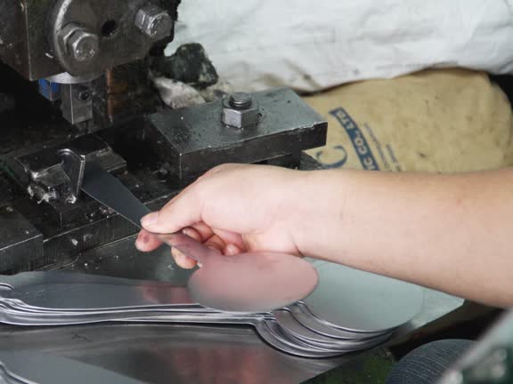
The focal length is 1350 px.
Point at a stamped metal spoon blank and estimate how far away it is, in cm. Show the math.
Location: (217, 268)
Edge pixels: (82, 186), (294, 301)
Size in the image = √((294 - 82)² + (301 - 186)²) = 241 px
True size ≈ 15.6 cm
Depth = focal length × true size / size in the image = 1350 × 15.6 / 241 = 87.4 cm
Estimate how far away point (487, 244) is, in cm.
80.4
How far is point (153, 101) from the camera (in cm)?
107.9
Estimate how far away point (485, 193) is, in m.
0.807
